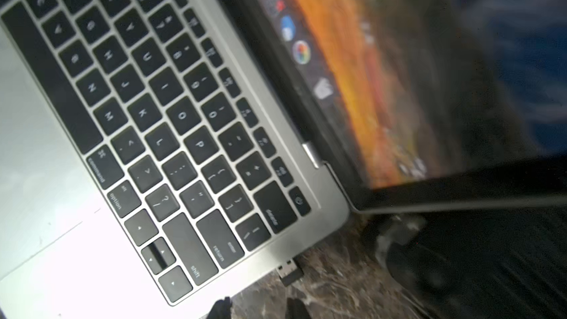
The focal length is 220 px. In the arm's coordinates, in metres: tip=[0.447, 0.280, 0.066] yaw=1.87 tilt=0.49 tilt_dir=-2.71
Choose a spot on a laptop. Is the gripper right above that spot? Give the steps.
Laptop: at (175, 121)
Spot straight below the gripper: (261, 271)
Offset right in the image ≈ -0.052 m
Offset up in the image ≈ 0.083 m
Image right, in the arm's axes = (cos(yaw), sin(yaw)) = (cos(1.87), sin(1.87)) = (-0.295, 0.956)
Image up, in the arm's axes = (-sin(yaw), cos(yaw)) = (-0.956, -0.295)
Move = offset right * image right + offset up * image up = -0.052 * (-0.295, 0.956) + 0.083 * (-0.956, -0.295) = (-0.064, -0.074) m
Goal = tip + move = (0.447, 0.280) + (-0.064, -0.074) = (0.383, 0.206) m
Length of the move = sqrt((-0.064)^2 + (-0.074)^2) = 0.098 m
Lined up (within 0.02 m)? 0.098 >= 0.02, so no
